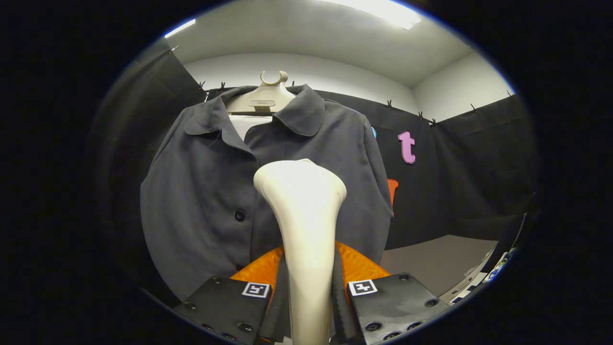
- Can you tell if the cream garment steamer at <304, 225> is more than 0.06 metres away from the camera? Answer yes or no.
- yes
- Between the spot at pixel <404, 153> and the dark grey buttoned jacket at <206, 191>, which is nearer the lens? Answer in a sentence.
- Between the dark grey buttoned jacket at <206, 191> and the spot at pixel <404, 153>, the lens is nearest to the dark grey buttoned jacket at <206, 191>.
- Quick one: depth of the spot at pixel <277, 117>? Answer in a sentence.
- The range from the camera to the spot at pixel <277, 117> is 0.208 metres.
